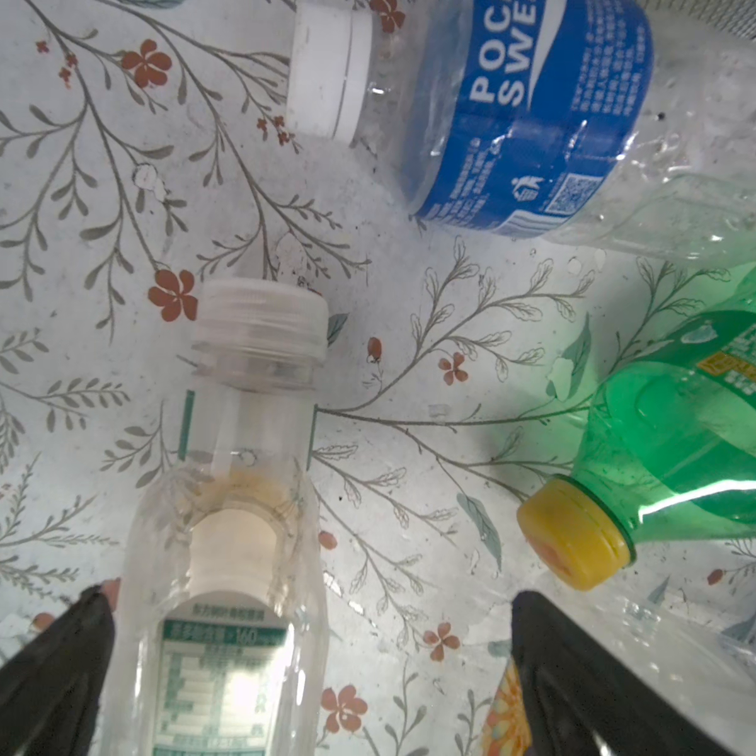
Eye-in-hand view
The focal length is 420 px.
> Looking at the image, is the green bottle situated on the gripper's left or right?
Right.
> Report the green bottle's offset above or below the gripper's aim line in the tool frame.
Up 2.2 centimetres.
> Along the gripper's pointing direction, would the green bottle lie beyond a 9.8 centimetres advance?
Nope.
